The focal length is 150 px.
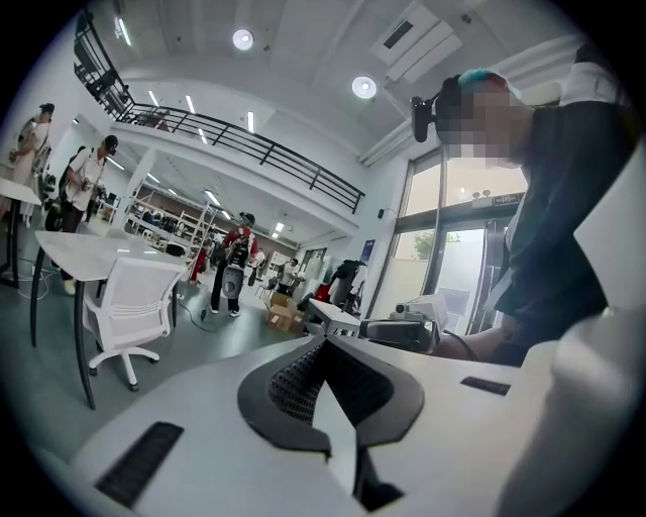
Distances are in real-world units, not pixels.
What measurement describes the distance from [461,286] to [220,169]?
455.3 centimetres

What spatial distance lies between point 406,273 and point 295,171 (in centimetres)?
332.9

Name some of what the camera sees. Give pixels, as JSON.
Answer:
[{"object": "chair", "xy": [131, 304]}, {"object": "white table", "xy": [81, 251]}]

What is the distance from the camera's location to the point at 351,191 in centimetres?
398.1

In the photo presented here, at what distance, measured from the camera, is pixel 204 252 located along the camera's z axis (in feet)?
11.51

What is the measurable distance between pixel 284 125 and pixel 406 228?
404.1 cm

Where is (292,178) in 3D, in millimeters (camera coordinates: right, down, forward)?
(-746, -1931, 3301)

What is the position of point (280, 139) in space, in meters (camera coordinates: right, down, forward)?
(-1.128, -3.102, 3.257)

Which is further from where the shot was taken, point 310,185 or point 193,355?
point 310,185

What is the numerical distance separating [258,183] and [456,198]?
3668mm

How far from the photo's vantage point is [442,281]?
1.80 meters

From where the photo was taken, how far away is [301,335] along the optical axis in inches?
99.34

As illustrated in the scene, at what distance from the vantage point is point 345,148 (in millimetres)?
3916

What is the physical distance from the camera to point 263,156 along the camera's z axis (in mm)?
3076

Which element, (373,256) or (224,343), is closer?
(224,343)

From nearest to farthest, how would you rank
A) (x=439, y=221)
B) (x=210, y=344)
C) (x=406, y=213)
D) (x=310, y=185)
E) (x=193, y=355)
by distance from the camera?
(x=193, y=355) < (x=210, y=344) < (x=439, y=221) < (x=406, y=213) < (x=310, y=185)

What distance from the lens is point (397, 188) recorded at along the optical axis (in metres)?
2.98

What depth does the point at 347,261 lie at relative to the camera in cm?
291.7
